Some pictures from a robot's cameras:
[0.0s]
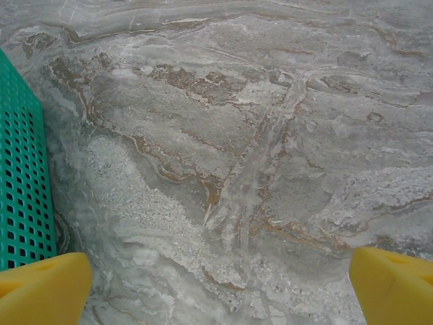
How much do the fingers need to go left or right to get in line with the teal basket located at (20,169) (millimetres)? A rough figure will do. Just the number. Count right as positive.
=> -176
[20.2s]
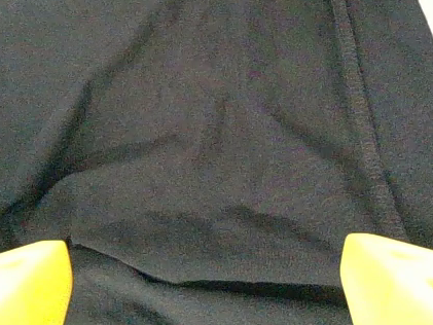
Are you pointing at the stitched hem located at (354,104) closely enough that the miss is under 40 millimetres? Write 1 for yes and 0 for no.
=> 0
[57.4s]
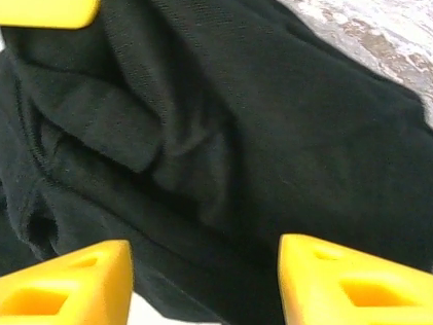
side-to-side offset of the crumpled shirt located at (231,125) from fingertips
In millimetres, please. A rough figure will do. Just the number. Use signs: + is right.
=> 8
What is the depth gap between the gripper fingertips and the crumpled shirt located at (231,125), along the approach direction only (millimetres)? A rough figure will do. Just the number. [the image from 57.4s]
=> 37
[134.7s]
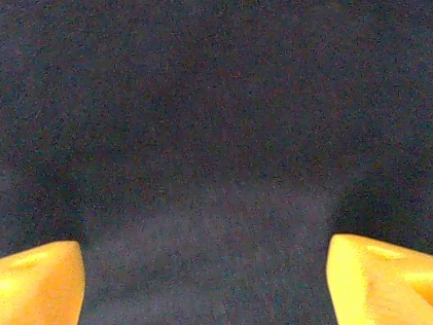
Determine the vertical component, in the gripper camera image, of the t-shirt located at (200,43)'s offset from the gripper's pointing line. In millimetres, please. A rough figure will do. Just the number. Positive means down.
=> -47
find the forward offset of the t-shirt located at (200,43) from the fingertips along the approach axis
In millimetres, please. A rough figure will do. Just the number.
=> 13
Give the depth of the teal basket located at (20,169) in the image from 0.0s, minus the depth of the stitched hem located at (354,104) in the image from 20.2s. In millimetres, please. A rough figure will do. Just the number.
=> 32
